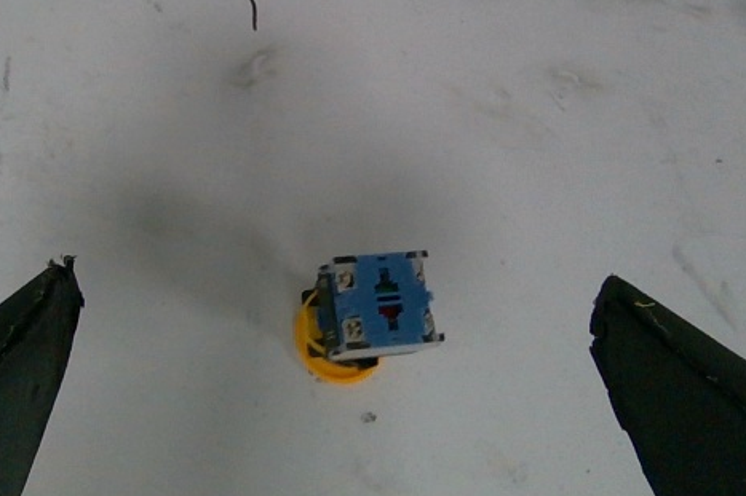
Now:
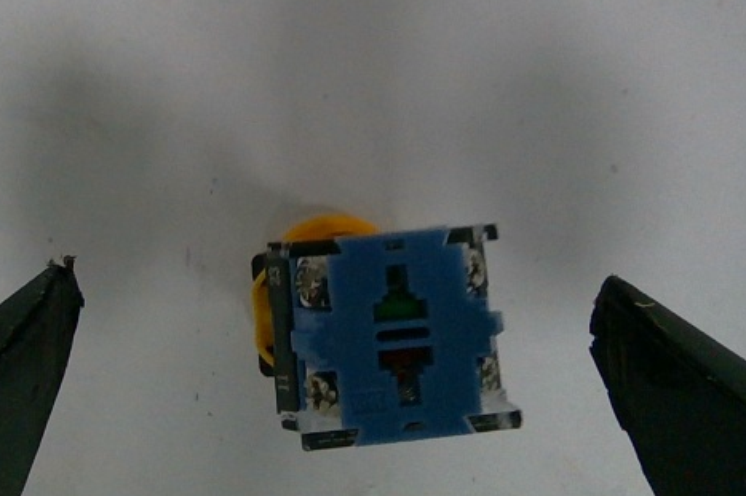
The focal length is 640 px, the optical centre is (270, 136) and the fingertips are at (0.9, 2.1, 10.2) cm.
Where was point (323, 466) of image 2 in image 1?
[337, 449]
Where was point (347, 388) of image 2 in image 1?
[365, 321]
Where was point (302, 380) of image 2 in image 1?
[341, 325]
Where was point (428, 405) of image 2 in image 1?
[401, 330]
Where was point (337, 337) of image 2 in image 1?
[359, 299]
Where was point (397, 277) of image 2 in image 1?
[384, 273]
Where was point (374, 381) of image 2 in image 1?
[377, 319]
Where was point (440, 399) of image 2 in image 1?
[406, 327]
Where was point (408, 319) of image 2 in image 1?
[390, 292]
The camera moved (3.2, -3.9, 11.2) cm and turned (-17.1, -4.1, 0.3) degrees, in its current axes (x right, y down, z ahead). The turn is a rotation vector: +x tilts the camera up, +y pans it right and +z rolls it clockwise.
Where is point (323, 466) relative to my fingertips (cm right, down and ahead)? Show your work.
Match in image 1: (337, 449)
Lens distortion: small
With the camera's turn undone = (337, 449) rotated by (17.1, 4.1, -0.3) degrees = (377, 238)
Parallax in y = 238 - 466 = -228 px
Pixels from centre = 238 - 136 = 102 px
Depth = (focal length · move down - pixels from centre · move ahead) / parallax = (640 · (-3.9) - 102 · 11.2) / (-228) = (-2496 - 1142.4) / (-228) = -3638.4 / (-228) = 16.0 cm
Right of the camera = (x - centre x) · depth / focal length = (323 - 270) · 16.0 / 640 = 1.3 cm
Down from the camera = (y - centre y) · depth / focal length = (466 - 136) · 16.0 / 640 = 8.2 cm
From the fingertips = (right, down, depth) - fingertips = (1.3, 8.2, 16.0) - (0.9, 2.1, 10.2) = (0.4, 6.1, 5.8) cm
Between the fingers? no
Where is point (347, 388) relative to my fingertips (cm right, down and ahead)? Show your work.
Match in image 1: (365, 321)
Lens distortion: small
With the camera's turn undone = (365, 321) rotated by (17.1, 4.1, -0.3) degrees = (408, 125)
Parallax in y = 125 - 388 = -263 px
Pixels from centre = 125 - 136 = -11 px
Depth = (focal length · move down - pixels from centre · move ahead) / parallax = (640 · (-3.9) - (-11) · 11.2) / (-263) = (-2496 - (-123.2)) / (-263) = -2372.8 / (-263) = 9.0 cm
Right of the camera = (x - centre x) · depth / focal length = (347 - 270) · 9.0 / 640 = 1.1 cm
Down from the camera = (y - centre y) · depth / focal length = (388 - 136) · 9.0 / 640 = 3.5 cm
From the fingertips = (right, down, depth) - fingertips = (1.1, 3.5, 9.0) - (0.9, 2.1, 10.2) = (0.2, 1.4, -1.2) cm
Between the fingers? yes
